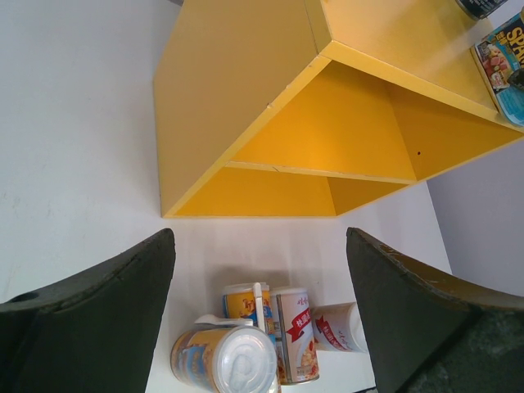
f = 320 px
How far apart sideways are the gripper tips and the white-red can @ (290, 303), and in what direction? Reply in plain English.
Measured left/right from the fingertips, the white-red can @ (290, 303) sits 3.8 centimeters right.
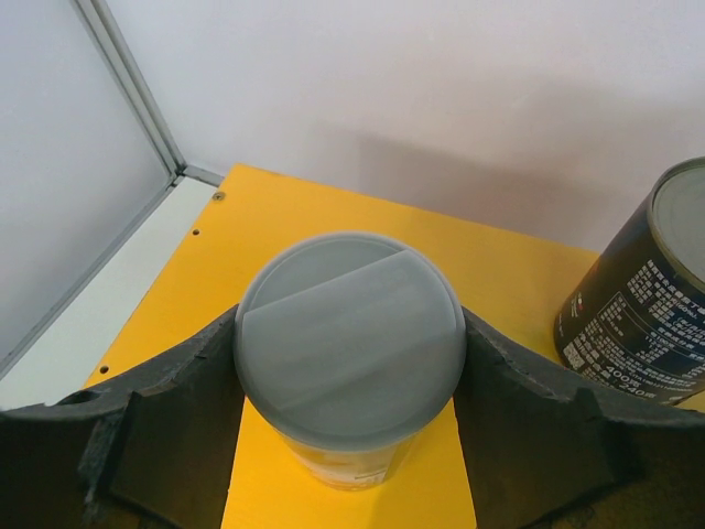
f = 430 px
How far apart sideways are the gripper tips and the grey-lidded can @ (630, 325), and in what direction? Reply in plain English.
Measured left/right from the fingertips, the grey-lidded can @ (630, 325) sits 11.7 centimeters right.
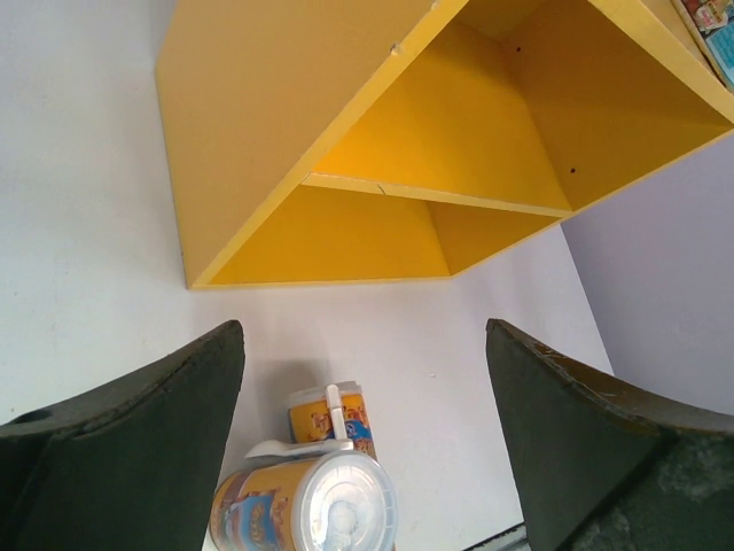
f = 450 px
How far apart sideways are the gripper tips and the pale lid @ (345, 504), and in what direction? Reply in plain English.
Measured left/right from the fingertips, the pale lid @ (345, 504) sits 1.2 centimeters left.
